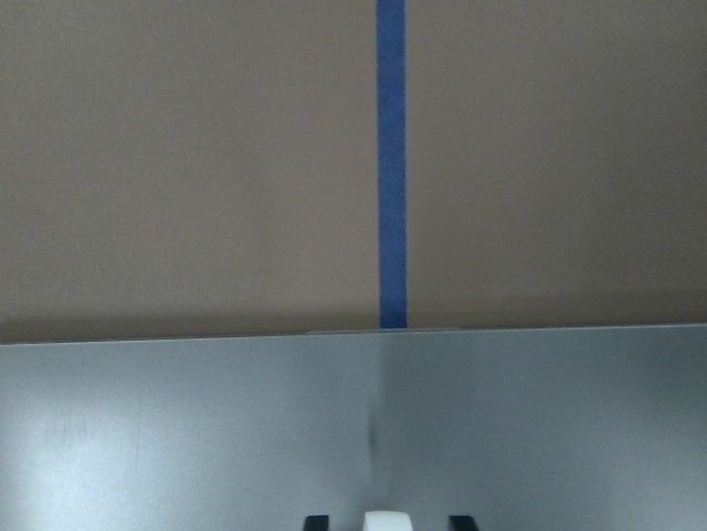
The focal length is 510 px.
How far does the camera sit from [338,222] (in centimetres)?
18.8

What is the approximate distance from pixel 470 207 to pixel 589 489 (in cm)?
11.3

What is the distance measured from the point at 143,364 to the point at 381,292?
90mm

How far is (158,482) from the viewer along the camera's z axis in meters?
0.19

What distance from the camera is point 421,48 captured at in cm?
18.2

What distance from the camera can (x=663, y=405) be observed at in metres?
0.19

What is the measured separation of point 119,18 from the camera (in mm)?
180

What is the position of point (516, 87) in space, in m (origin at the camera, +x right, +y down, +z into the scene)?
(0.058, -0.065, 0.184)

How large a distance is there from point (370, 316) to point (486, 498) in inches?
3.13

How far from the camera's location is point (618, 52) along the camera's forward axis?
18.3cm

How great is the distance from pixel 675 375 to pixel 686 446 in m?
0.03

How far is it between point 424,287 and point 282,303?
53mm

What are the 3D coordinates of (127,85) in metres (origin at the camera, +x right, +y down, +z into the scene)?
(-0.081, -0.065, 0.183)

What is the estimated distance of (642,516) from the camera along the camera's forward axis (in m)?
0.19

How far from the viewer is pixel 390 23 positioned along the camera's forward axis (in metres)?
0.18

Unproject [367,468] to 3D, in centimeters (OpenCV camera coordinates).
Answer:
(0.5, 7.4, 18.9)

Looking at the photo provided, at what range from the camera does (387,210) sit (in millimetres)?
188

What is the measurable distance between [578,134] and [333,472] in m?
0.15
